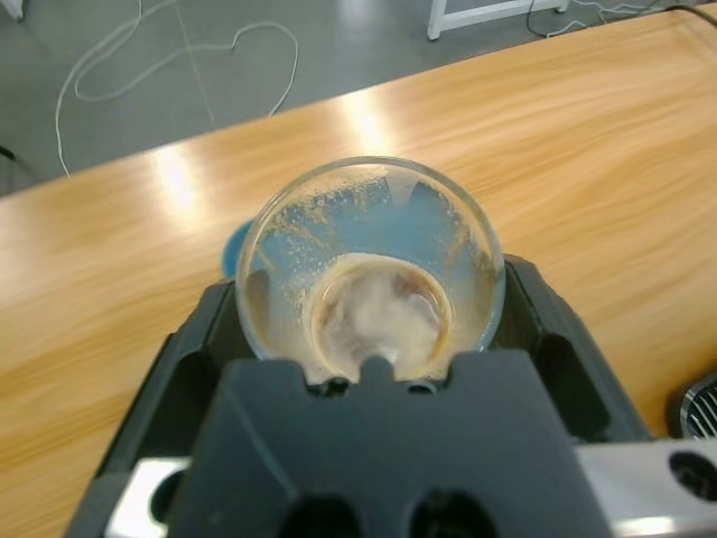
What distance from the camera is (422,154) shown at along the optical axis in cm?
28.1

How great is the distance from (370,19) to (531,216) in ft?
5.926

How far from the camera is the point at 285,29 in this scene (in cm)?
154.1

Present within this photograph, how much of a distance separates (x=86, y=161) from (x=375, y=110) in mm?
1470

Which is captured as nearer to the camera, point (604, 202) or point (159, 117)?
point (604, 202)

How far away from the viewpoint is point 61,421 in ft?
0.646

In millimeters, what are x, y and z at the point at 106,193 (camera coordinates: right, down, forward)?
(-205, -77, 262)

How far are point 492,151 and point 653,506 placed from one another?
0.954 feet

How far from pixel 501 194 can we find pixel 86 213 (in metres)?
0.324

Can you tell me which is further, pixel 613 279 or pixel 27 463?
pixel 613 279

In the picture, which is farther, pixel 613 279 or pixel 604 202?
pixel 604 202

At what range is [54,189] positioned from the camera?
0.859 ft

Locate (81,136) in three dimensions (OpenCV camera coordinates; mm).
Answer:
(-1133, -614, 1298)

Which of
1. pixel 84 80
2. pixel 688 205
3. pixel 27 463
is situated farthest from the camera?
pixel 84 80

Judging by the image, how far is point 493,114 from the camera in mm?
299

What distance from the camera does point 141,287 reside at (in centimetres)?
23.2

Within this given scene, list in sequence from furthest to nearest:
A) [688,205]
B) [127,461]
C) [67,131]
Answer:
[67,131] > [688,205] > [127,461]

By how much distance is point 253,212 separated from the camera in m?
0.256

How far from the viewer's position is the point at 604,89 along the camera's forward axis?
0.314m

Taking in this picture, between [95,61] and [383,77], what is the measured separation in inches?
51.74

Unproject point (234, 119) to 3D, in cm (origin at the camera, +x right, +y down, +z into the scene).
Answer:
(-52.5, -68.3, 132.6)

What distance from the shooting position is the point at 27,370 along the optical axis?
0.208 metres

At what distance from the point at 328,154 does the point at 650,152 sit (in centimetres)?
27.9
